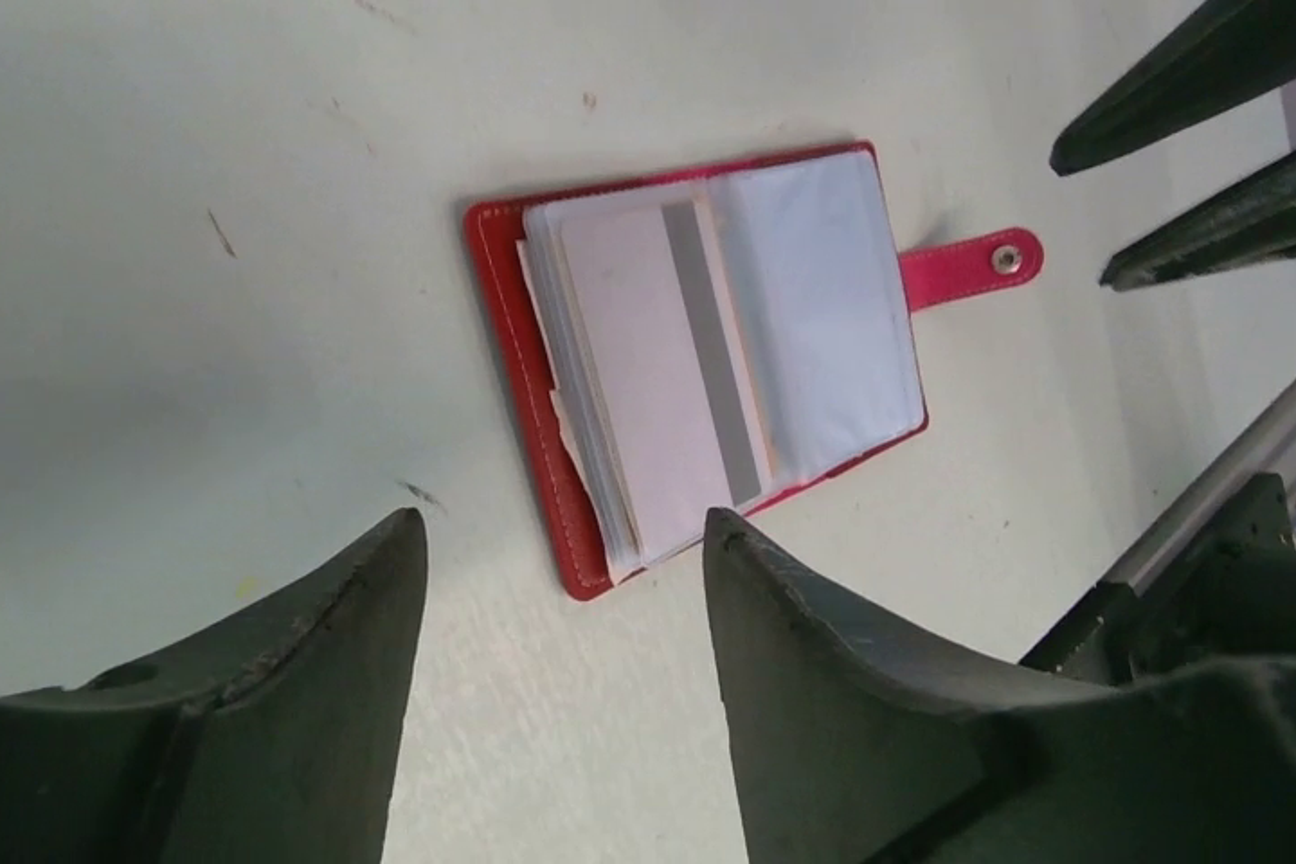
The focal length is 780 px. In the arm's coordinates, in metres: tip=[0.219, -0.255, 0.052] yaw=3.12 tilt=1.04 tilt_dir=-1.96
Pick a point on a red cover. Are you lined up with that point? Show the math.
Red cover: pixel (951, 270)
Going straight down, the gripper lands at: (463, 517)
Offset right in the picture ≈ 0.188 m
Offset up in the picture ≈ 0.084 m
Picture right, in the arm's axes = (cos(yaw), sin(yaw)) = (cos(3.12), sin(3.12)) = (-1.000, 0.022)
Picture up, in the arm's axes = (-sin(yaw), cos(yaw)) = (-0.022, -1.000)
Move = offset right * picture right + offset up * picture up = 0.188 * (-1.000, 0.022) + 0.084 * (-0.022, -1.000) = (-0.190, -0.080) m
Goal = tip + move = (0.219, -0.255) + (-0.190, -0.080) = (0.029, -0.335) m
Length of the move = sqrt((-0.190)^2 + (-0.080)^2) = 0.206 m
Lined up (within 0.02 m)? 0.206 >= 0.02, so no
